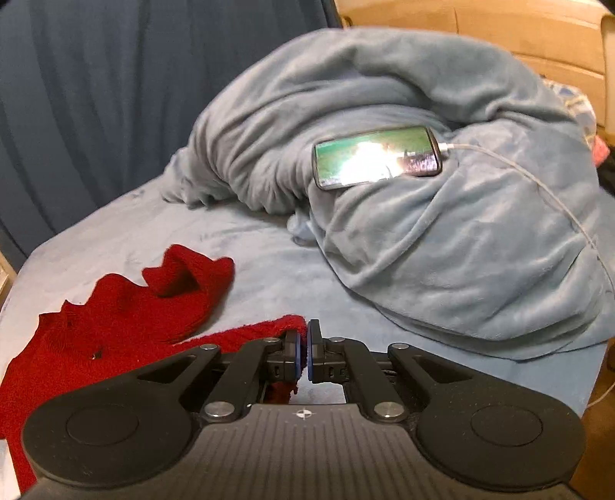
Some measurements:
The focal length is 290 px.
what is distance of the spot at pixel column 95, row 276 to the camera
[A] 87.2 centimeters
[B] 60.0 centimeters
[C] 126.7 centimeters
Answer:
B
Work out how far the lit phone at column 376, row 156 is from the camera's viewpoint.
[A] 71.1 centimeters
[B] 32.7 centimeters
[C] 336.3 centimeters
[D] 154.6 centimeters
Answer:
B
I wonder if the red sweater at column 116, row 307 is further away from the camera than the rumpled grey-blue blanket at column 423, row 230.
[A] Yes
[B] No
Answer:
A
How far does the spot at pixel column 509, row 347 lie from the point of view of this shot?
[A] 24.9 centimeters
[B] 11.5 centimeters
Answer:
A
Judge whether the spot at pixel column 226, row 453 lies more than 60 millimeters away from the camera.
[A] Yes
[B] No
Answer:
B
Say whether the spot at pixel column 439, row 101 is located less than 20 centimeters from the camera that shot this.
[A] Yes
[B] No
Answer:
B
